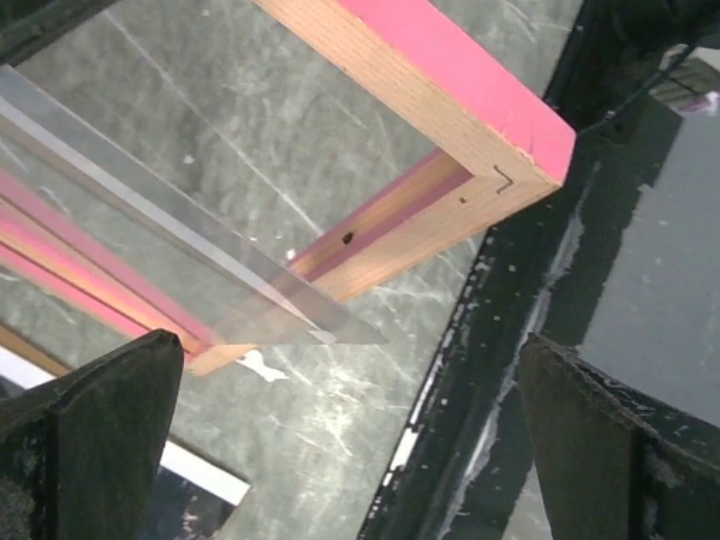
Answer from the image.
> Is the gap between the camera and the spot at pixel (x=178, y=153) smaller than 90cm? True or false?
true
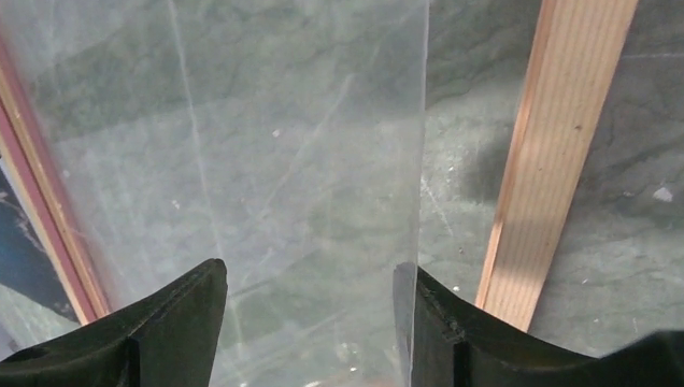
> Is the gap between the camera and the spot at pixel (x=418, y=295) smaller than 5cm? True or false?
false
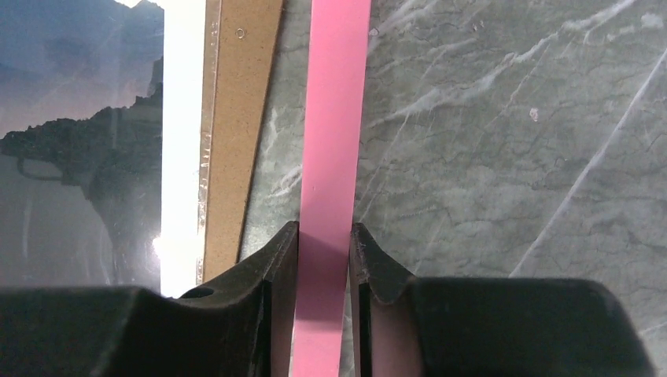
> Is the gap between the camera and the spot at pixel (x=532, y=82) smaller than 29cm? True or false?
true
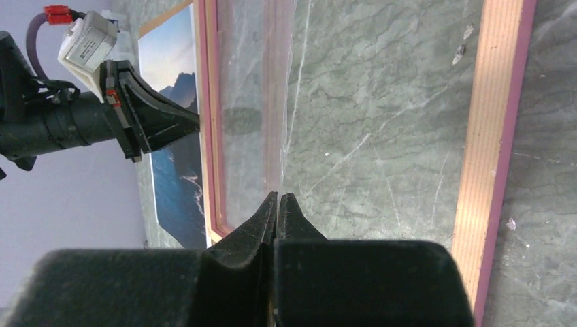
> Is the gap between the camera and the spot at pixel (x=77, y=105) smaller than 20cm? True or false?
false
